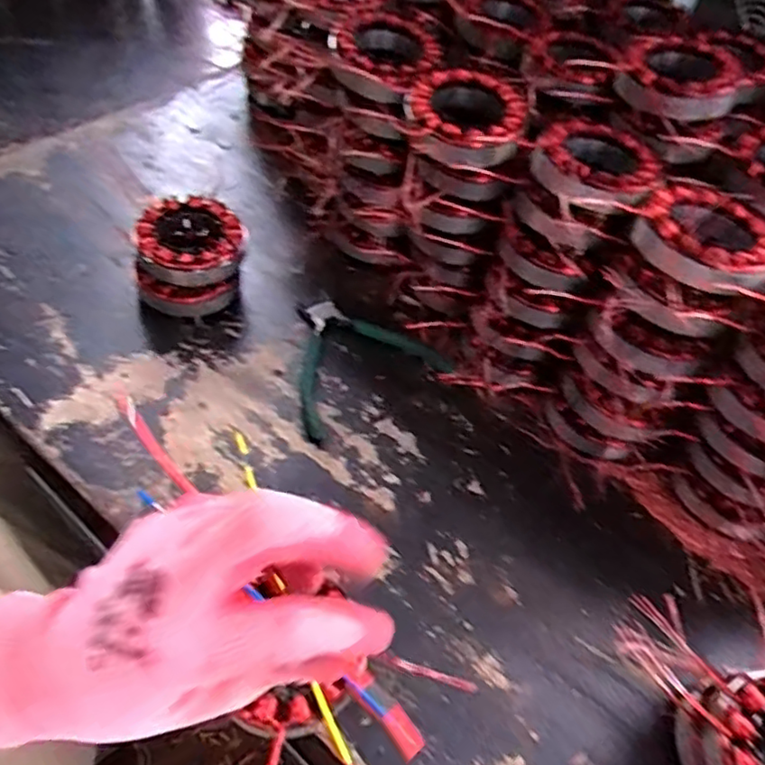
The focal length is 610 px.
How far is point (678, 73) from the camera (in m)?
0.449
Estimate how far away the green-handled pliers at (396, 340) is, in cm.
52.3
